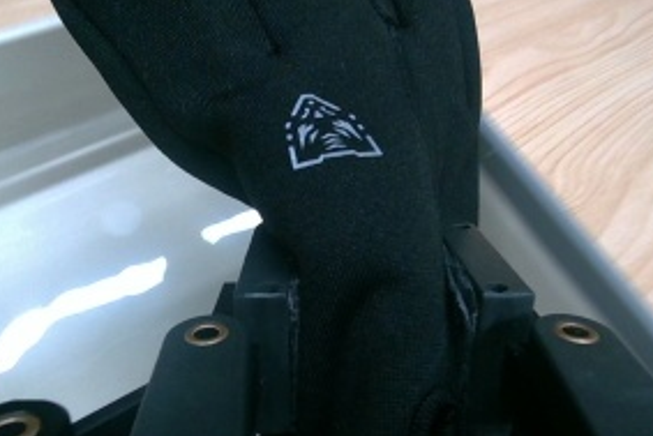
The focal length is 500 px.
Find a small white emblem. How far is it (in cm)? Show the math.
Position in the image: (333, 132)
Edge pixels: (286, 135), (362, 122)
Size in pixels = sqrt((362 - 286)**2 + (135 - 122)**2) = 77 px
Real size ~ 1.4 cm
Depth = focal length * real size / size in pixels = 500 * 1.4 / 77 = 9.1 cm
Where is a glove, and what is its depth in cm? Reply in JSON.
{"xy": [370, 287], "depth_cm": 8.6}
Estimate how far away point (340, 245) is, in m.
0.086
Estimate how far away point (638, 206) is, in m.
0.266
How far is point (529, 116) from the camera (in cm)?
27.7
